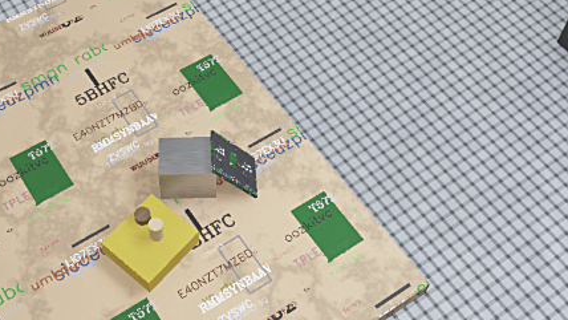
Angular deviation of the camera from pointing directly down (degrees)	31
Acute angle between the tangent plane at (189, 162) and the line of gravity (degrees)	90
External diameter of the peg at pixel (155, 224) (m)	0.017
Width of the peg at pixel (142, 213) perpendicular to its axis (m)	0.020
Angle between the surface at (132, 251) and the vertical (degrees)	90
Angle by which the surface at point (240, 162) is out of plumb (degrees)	39
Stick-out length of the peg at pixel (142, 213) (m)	0.011
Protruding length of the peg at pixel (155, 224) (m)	0.029
